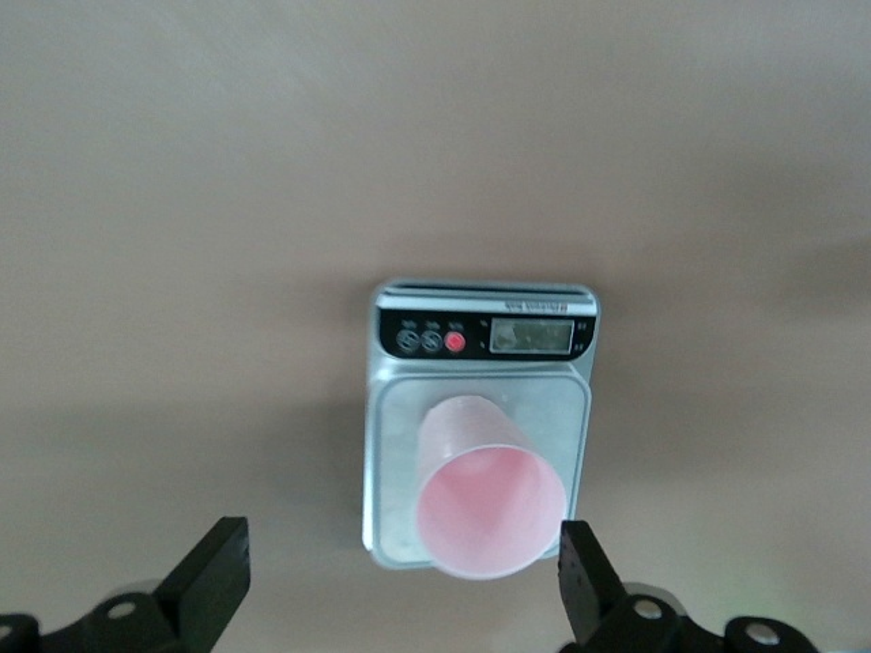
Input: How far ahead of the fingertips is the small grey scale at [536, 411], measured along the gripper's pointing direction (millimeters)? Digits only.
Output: 179
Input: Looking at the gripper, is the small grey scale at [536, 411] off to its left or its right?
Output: right
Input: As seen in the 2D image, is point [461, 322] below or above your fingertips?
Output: above
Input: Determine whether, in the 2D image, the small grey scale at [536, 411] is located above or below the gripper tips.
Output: above
